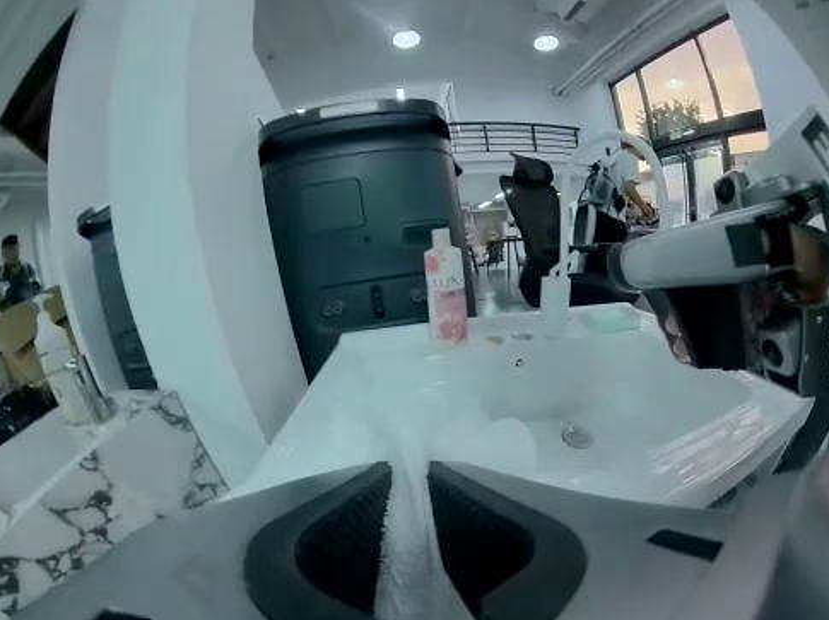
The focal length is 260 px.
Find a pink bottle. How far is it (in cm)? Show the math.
Location: (443, 267)
Edges: (440, 229), (451, 344)
Span in the image = sqrt((451 - 440)**2 + (344 - 229)**2) = 116 px
Real span ~ 21.0 cm
Depth = focal length * real span / span in the image = 260 * 21.0 / 116 = 47.1 cm
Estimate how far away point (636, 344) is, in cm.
42.5
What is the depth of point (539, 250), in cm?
116.0
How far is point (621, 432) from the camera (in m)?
0.389
